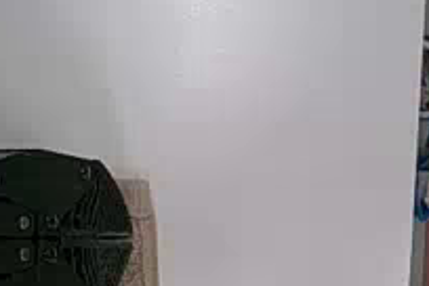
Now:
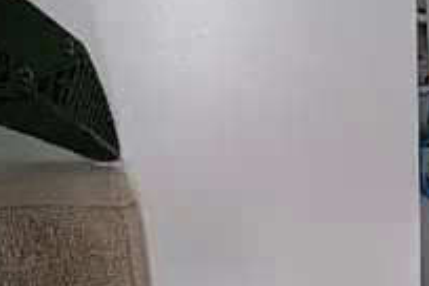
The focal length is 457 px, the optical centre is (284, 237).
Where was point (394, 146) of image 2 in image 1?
[392, 171]
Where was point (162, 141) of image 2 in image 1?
[179, 154]
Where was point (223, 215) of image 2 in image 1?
[229, 226]
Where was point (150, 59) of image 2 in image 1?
[174, 78]
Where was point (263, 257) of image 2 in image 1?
[262, 268]
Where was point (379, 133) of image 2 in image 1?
[379, 159]
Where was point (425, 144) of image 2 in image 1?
[422, 167]
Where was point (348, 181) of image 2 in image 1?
[346, 202]
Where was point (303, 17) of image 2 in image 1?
[317, 47]
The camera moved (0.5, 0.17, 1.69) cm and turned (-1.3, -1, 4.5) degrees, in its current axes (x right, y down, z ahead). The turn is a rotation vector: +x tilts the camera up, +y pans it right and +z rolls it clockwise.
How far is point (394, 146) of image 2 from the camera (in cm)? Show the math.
Same point in image 1: (392, 171)
Lens distortion: small
Corrected for the turn = (392, 171) rotated by (1.3, 1, -4.5) degrees = (395, 151)
Parallax in y = 151 - 146 = 5 px, too small to triangulate
Estimated depth ≈ 34.9 cm
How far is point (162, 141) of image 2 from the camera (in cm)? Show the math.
Same point in image 1: (179, 154)
Lens distortion: small
Corrected for the turn = (179, 154) rotated by (1.3, 1, -4.5) degrees = (180, 152)
Parallax in x = 180 - 162 = 18 px
Pixels from centre = 180 - 284 = -104 px
Depth = (focal length * move right - pixels from centre * move ahead) / parallax = (457 * 0.5 - (-104) * 1.69) / 18 = (228.5 - (-175.76)) / 18 = 404.26 / 18 = 22.5 cm
